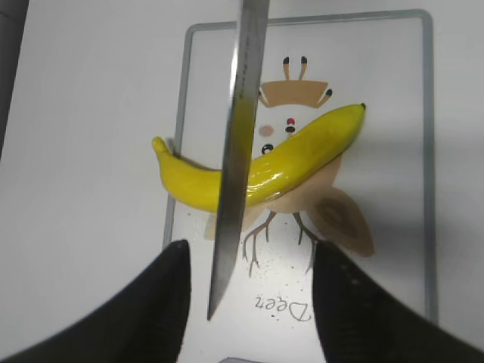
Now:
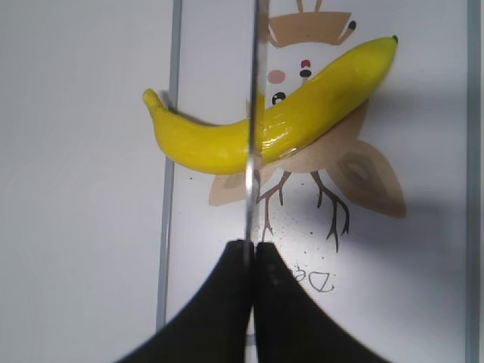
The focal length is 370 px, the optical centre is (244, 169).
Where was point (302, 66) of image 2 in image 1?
[288, 124]
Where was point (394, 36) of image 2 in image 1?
[362, 104]
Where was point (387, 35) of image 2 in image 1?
[356, 103]
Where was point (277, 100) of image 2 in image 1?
[266, 150]
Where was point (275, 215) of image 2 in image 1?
[261, 251]
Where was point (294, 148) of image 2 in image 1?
[278, 192]
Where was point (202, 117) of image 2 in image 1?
[201, 162]
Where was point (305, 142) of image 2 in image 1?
[288, 187]
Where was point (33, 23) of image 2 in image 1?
[61, 77]
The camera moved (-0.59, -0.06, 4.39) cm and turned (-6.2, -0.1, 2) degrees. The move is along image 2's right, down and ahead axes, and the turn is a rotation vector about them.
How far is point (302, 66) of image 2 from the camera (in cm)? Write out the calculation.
Match in image 1: (288, 124)
Lens distortion: small
Without the rotation = (288, 124) rotated by (6.2, 0.1, -2) degrees = (287, 81)
Shift in x = 287 − 302 = -15 px
Pixels from centre = 287 − 244 = 43 px
Depth = (focal length × move right − pixels from centre × move ahead) ÷ shift = (370 × (-0.59) − 43 × 4.39) ÷ (-15) = (-218.3 − 188.77) ÷ (-15) = -407.07 ÷ (-15) = 27.1 cm
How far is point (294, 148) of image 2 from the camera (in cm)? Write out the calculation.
Match in image 1: (278, 192)
Lens distortion: small
Without the rotation = (278, 192) rotated by (6.2, 0.1, -2) degrees = (279, 151)
Shift in x = 279 − 294 = -15 px
Pixels from centre = 279 − 244 = 35 px
Depth = (focal length × move right − pixels from centre × move ahead) ÷ shift = (370 × (-0.59) − 35 × 4.39) ÷ (-15) = (-218.3 − 153.65) ÷ (-15) = -371.95 ÷ (-15) = 24.8 cm
